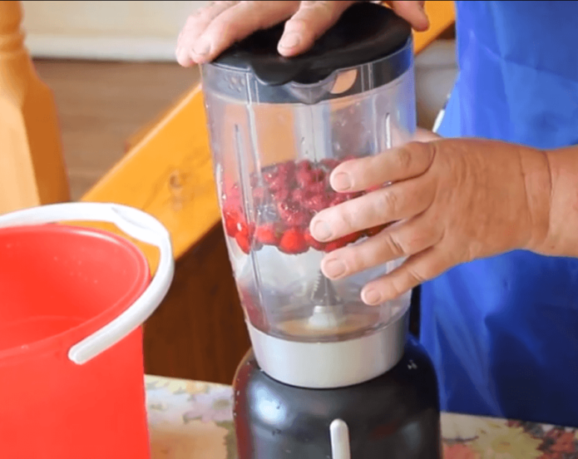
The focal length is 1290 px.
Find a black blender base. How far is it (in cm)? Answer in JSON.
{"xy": [360, 406], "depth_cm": 86.8}
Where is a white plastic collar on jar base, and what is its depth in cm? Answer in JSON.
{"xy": [330, 357], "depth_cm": 87.4}
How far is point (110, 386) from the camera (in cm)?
84.7
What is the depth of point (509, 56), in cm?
108.6
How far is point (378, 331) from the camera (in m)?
0.88
